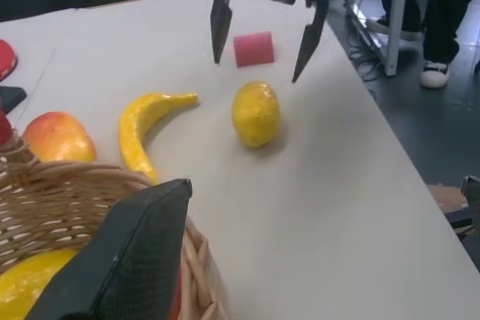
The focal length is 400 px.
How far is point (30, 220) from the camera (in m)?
0.28
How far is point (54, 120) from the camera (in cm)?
41.0
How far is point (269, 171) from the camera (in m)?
0.37
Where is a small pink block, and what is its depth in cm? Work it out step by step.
Pixel: (255, 48)
Edge pixels: (235, 52), (273, 46)
Span in the image = √((273 − 235)² + (52 − 46)²) = 38 px
Physical span ≈ 4.6 cm
Depth = focal length × physical span / span in the image = 400 × 4.6 / 38 = 48.4 cm
